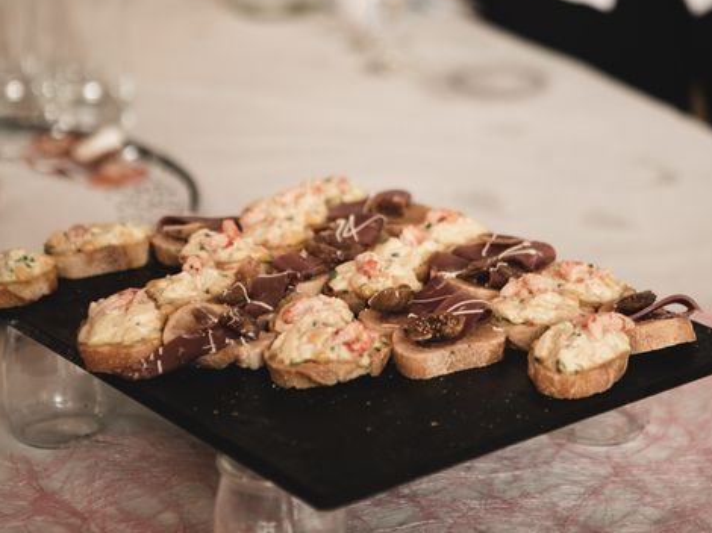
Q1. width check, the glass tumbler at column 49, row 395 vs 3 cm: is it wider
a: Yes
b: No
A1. a

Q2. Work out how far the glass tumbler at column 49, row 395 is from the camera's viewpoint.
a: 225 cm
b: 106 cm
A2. b

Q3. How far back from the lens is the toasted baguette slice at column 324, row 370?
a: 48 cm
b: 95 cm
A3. b

